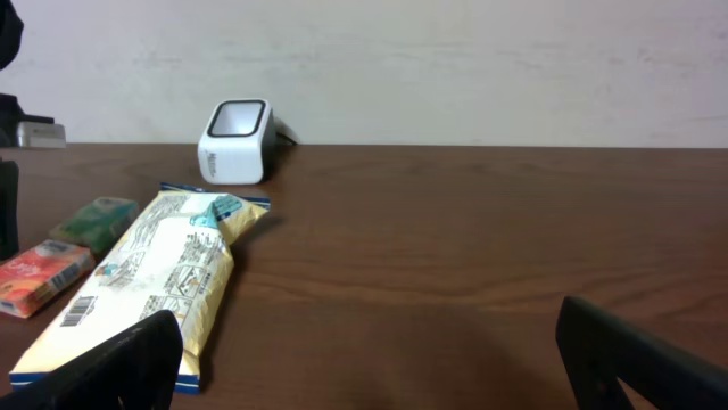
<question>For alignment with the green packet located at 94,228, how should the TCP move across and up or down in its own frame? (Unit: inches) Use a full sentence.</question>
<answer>The alignment correction needed for the green packet located at 94,228 in the gripper's frame is 11.0in left and 4.4in down.</answer>
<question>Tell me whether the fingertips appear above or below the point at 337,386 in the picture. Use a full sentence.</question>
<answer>The fingertips appear above the point at 337,386 in the picture.</answer>
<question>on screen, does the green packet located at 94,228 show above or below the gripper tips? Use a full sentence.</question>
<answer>In the photo, the green packet located at 94,228 is above the gripper tips.</answer>
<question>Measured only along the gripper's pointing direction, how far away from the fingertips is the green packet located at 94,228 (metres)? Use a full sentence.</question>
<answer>The green packet located at 94,228 lies ahead of the gripper tips, along the gripper axis, by 0.264m.</answer>
